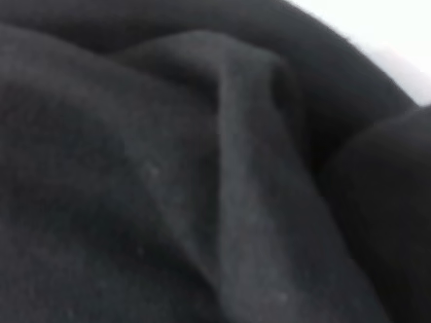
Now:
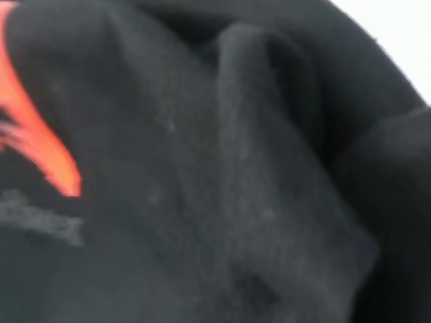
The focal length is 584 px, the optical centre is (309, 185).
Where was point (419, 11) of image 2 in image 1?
out of view
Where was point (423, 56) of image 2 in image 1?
out of view
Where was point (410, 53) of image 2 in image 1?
out of view
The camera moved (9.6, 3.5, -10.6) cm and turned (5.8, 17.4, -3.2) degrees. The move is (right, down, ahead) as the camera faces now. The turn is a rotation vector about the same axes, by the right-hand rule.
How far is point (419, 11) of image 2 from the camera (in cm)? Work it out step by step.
Same point in image 1: out of view, so can't triangulate
Depth by eye ≈ 23.3 cm
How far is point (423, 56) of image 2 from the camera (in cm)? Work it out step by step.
Same point in image 1: out of view, so can't triangulate
Depth by eye ≈ 23.7 cm
